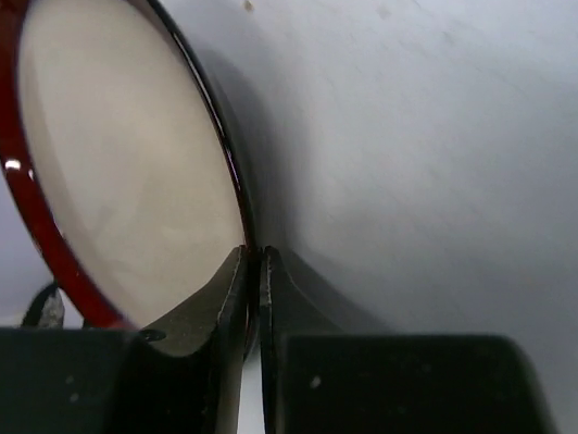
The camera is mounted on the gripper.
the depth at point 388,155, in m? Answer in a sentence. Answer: Point 388,155 is at a depth of 0.119 metres.
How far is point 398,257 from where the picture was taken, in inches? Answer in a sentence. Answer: In this image, the depth of point 398,257 is roughly 4.7 inches.
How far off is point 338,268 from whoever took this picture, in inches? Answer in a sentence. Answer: The distance between the lens and point 338,268 is 5.4 inches.
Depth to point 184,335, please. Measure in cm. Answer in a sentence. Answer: Relative to the camera, point 184,335 sits at a depth of 7.4 centimetres.
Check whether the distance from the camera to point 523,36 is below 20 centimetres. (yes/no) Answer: yes
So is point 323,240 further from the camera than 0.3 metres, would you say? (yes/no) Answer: no
